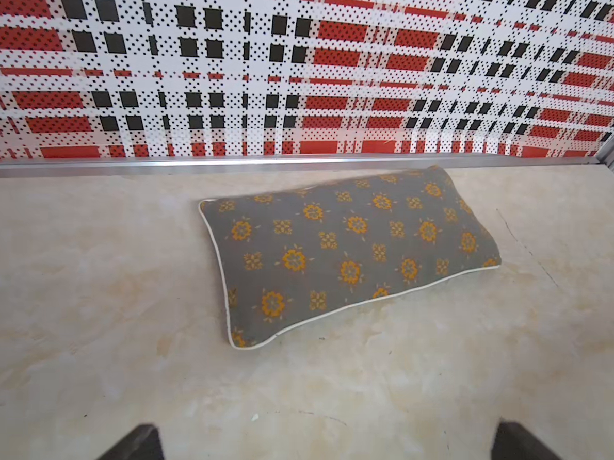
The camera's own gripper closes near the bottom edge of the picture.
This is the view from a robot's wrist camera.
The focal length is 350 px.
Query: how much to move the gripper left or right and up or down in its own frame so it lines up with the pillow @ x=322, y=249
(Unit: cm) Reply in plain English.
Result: The alignment correction needed for the pillow @ x=322, y=249 in the gripper's own frame is 0.4 cm to the left and 8.6 cm down.
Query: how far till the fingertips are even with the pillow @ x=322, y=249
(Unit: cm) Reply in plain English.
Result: Estimated 27.2 cm.
